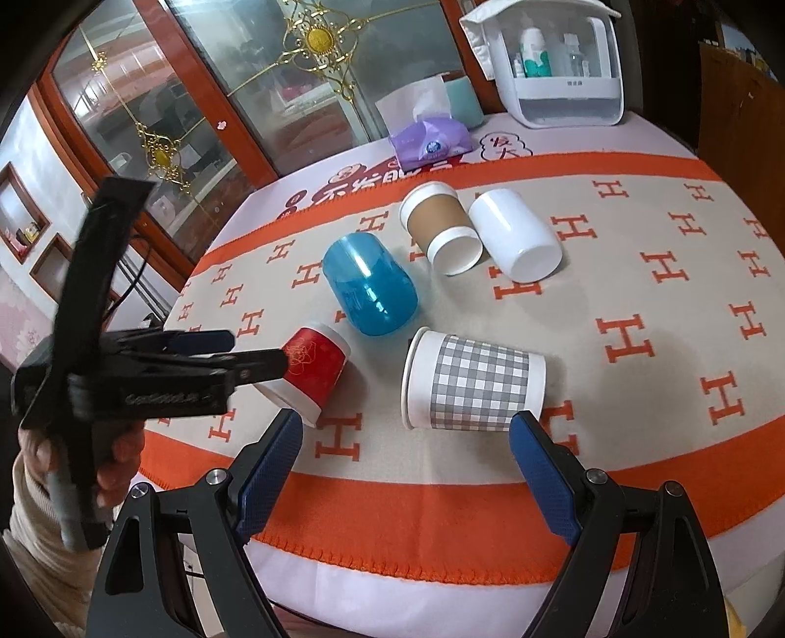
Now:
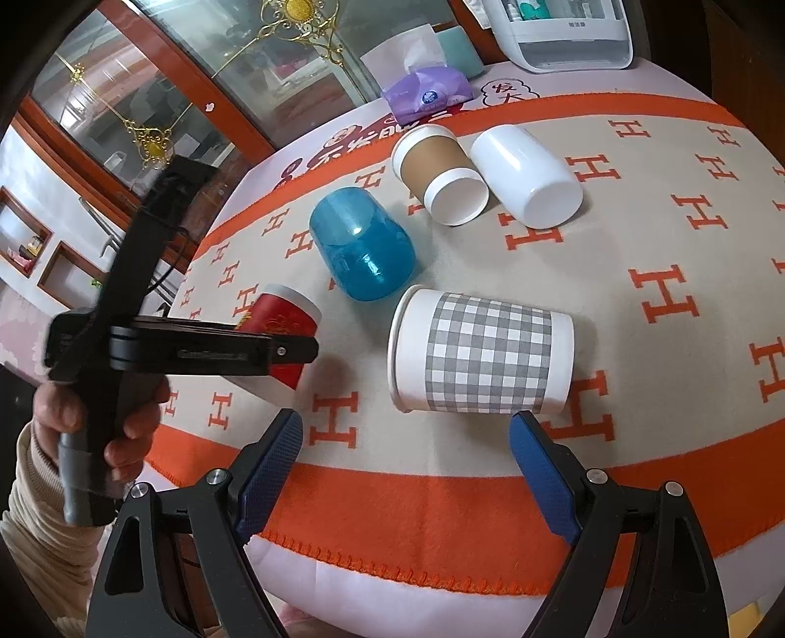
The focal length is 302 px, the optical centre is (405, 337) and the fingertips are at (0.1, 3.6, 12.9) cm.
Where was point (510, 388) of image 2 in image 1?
[496, 410]
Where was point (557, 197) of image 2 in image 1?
[540, 257]
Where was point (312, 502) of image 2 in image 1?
[315, 510]
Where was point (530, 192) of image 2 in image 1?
[518, 252]
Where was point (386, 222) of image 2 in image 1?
[392, 267]
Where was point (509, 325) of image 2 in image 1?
[496, 362]
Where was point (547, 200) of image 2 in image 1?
[532, 260]
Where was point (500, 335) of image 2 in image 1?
[490, 369]
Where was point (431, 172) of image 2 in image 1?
[435, 228]
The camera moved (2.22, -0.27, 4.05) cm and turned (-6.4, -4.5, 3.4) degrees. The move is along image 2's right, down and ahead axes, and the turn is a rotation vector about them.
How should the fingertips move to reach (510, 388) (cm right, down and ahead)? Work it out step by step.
In image 1: (496, 410)
Lens distortion: too large to triangulate
Depth ≈ 13.3 cm
Right of the camera ≈ 4.9 cm
Down from the camera ≈ 2.4 cm
From the fingertips = (right, down, depth) - fingertips = (4.9, 2.4, 13.3) - (0.1, 3.6, 12.9) = (4.8, -1.2, 0.4) cm
Between the fingers? maybe
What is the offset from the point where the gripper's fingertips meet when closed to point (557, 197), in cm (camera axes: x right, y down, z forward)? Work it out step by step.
In image 1: (540, 257)
Lens distortion: too large to triangulate
Depth ≈ 18.4 cm
Right of the camera ≈ 11.2 cm
Down from the camera ≈ -10.3 cm
From the fingertips = (right, down, depth) - fingertips = (11.2, -10.3, 18.4) - (0.1, 3.6, 12.9) = (11.1, -13.9, 5.5) cm
Between the fingers? no
